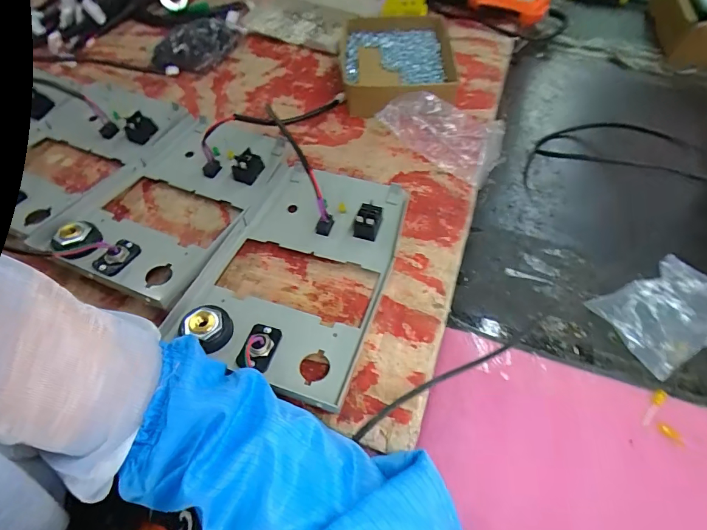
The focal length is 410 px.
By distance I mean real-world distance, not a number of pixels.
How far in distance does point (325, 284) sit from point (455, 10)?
1.649ft

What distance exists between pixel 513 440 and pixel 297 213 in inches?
10.74

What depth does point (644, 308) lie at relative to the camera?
1.129ft

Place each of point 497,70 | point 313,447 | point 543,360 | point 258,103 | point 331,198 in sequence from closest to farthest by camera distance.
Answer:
point 313,447 < point 543,360 < point 331,198 < point 258,103 < point 497,70

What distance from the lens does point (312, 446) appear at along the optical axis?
25.0cm

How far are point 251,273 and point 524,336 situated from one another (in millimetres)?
248

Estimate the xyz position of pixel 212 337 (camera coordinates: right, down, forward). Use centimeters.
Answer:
(-10.4, 5.4, 30.5)

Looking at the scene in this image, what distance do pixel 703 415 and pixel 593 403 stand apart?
0.249 feet

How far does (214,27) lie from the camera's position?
22.16 inches

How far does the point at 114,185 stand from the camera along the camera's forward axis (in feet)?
1.442

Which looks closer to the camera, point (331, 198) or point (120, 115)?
point (331, 198)

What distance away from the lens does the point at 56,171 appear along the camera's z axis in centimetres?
45.4

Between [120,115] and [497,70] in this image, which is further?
[497,70]

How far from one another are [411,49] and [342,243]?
13.32 inches

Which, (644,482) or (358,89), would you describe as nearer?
(644,482)

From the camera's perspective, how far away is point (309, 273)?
376 millimetres

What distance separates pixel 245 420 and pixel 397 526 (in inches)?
4.20

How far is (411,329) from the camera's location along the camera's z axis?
342mm

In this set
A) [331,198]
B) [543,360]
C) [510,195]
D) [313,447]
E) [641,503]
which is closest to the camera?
[313,447]

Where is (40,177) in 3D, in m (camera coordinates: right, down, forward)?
(-0.327, -0.091, 0.432)

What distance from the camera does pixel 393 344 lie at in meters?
0.336

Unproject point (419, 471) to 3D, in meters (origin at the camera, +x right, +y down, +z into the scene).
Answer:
(0.038, 0.118, 0.236)

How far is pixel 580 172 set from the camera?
17.69 inches
